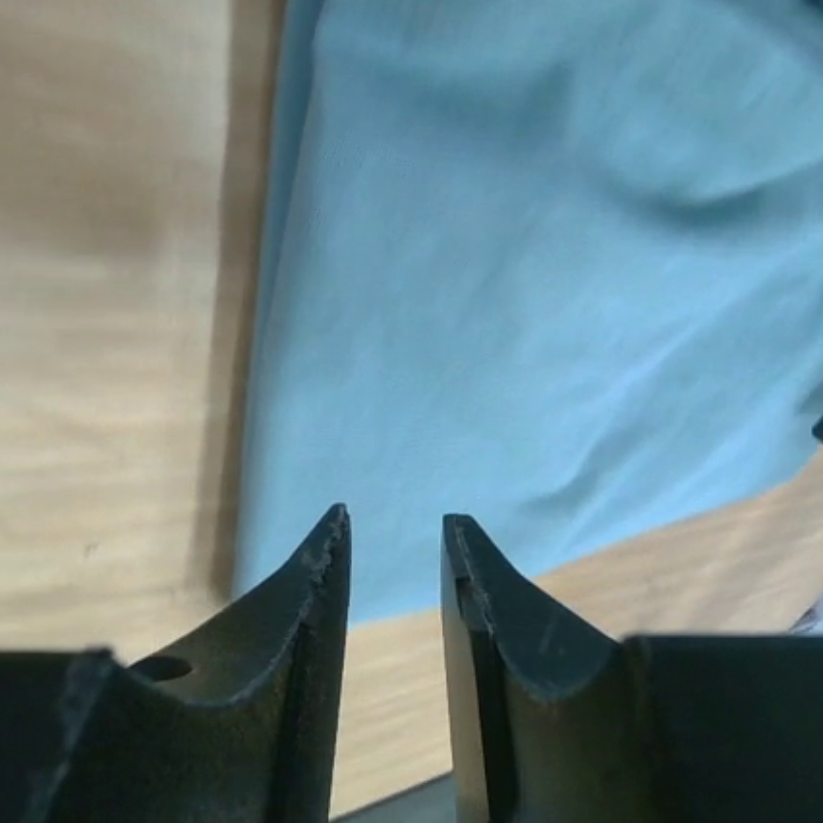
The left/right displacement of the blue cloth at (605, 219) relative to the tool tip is 5 centimeters to the right.
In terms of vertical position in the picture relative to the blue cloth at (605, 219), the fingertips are further down.
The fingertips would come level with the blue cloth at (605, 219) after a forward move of 7 centimeters.
